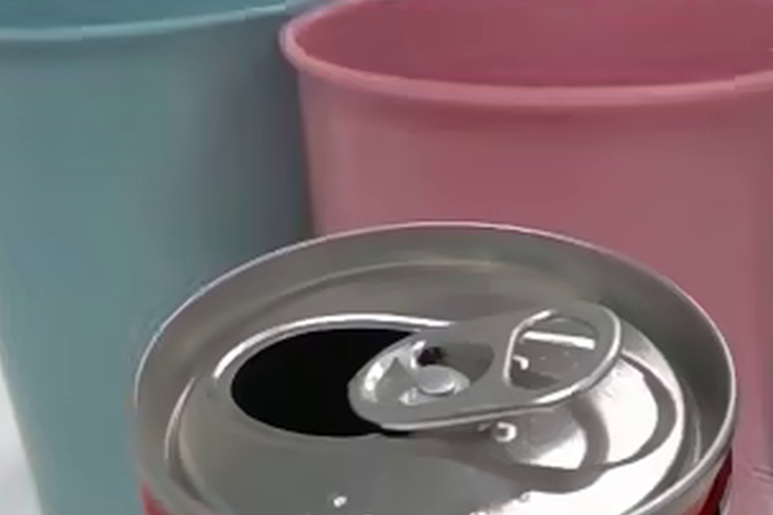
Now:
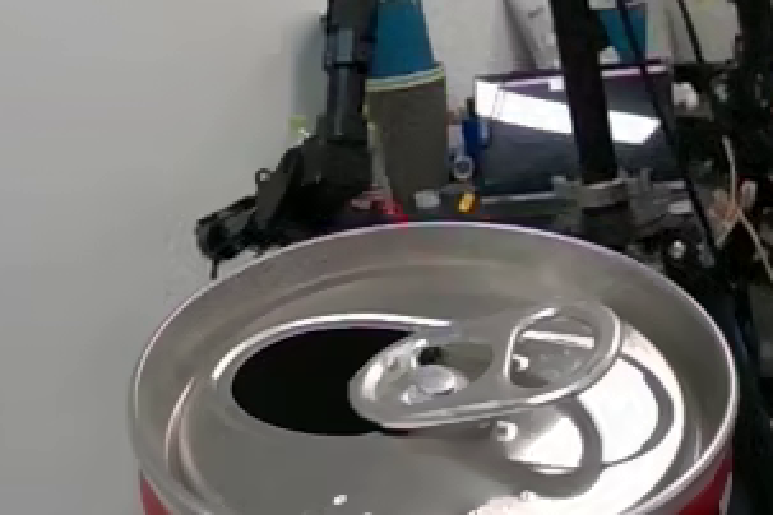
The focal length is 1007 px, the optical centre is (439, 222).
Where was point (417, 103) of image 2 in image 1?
out of view
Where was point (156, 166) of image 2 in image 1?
out of view
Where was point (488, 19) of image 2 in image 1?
out of view
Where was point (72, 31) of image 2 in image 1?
out of view
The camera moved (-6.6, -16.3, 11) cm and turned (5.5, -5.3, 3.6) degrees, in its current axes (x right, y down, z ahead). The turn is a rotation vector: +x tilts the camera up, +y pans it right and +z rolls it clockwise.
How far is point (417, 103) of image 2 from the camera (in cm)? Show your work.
In image 1: out of view, so can't triangulate
Depth by eye ≈ 188.3 cm
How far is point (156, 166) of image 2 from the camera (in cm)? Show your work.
In image 1: out of view, so can't triangulate
Depth by eye ≈ 159.6 cm
